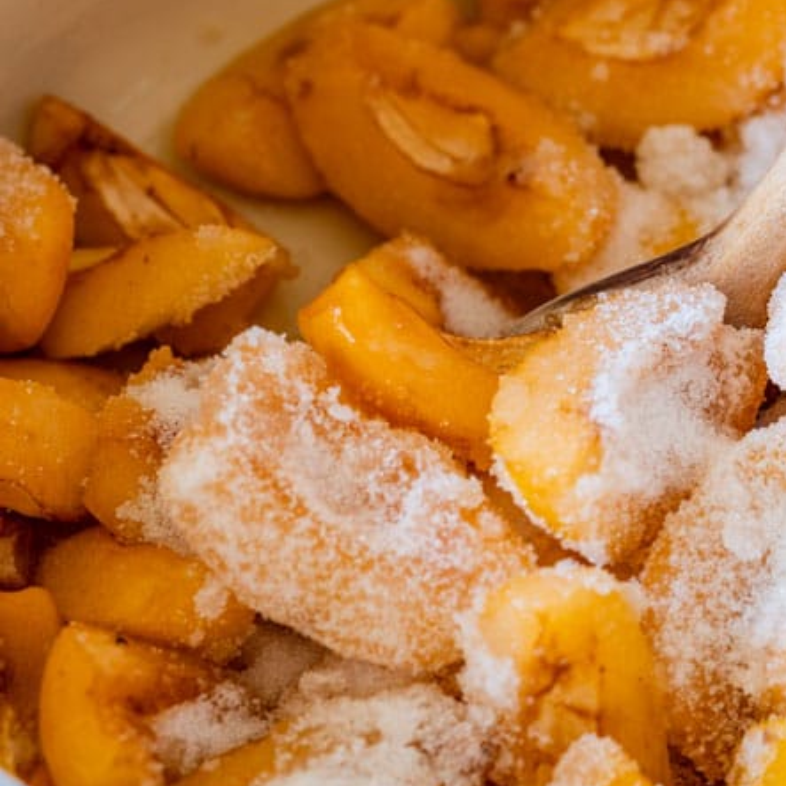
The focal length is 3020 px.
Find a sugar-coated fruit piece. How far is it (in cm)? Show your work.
Location: (332, 510)
Endpoints: (197, 410), (462, 609)
Size in pixels = sqrt((462 - 197)**2 + (609 - 410)**2) = 331 px
True size ~ 5.4 cm
Distance from the camera = focal length * true size / size in pixels = 3020 * 5.4 / 331 = 49.3 cm
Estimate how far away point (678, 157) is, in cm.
57.9
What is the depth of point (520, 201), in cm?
56.4
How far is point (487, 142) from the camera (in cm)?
56.7
